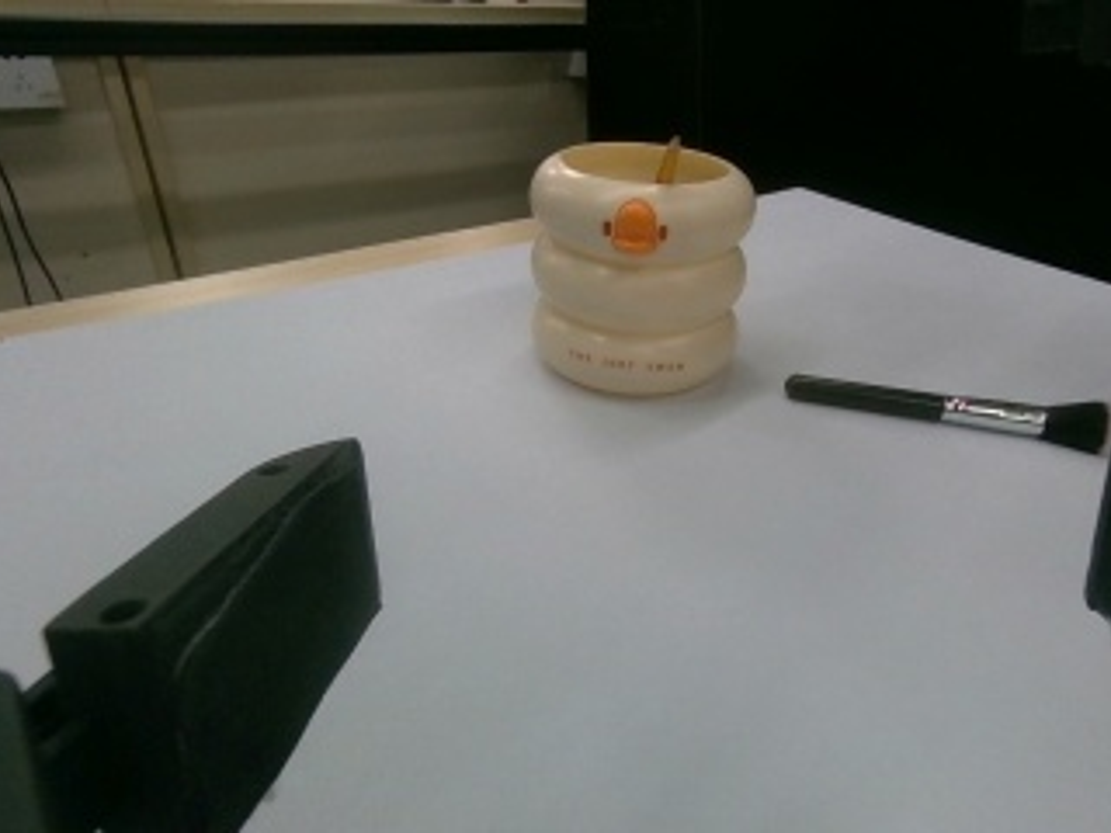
How far off is the brush at (953, 411) from whoever took this picture? In mm, please. Tell me briefly.

The brush at (953, 411) lies at roughly 351 mm from the camera.

The holder at (640, 268) width? In mm, please. Tell me briefly.

The holder at (640, 268) measures 99 mm across.

